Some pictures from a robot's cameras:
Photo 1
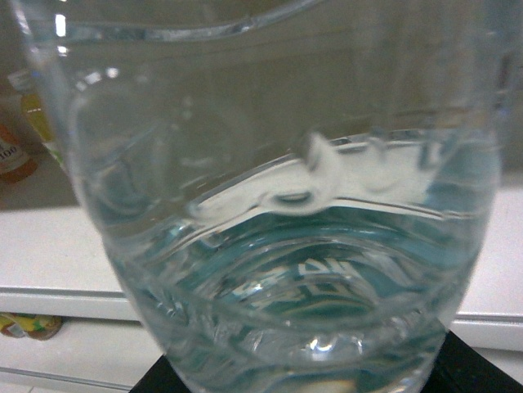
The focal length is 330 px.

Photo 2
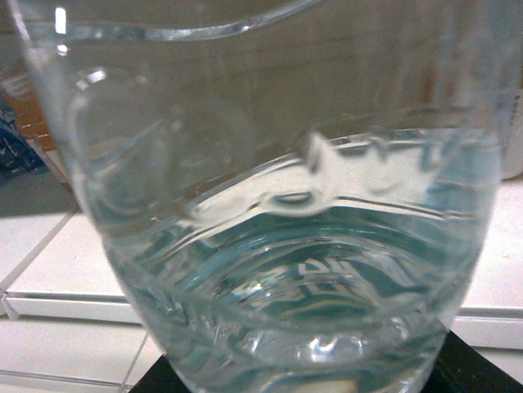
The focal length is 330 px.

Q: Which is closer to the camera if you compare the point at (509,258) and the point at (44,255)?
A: The point at (509,258)
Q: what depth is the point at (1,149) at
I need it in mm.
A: 615 millimetres
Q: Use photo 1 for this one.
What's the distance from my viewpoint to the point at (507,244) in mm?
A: 291 millimetres
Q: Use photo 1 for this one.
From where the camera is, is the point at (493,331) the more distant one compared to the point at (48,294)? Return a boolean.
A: False
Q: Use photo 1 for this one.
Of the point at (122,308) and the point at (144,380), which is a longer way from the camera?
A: The point at (122,308)
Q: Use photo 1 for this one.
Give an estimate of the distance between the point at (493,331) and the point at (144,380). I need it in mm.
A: 281 millimetres
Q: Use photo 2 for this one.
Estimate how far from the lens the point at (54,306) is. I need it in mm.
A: 369 millimetres
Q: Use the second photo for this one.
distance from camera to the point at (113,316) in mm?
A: 347 millimetres
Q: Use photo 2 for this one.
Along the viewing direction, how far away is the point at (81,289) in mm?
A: 355 millimetres
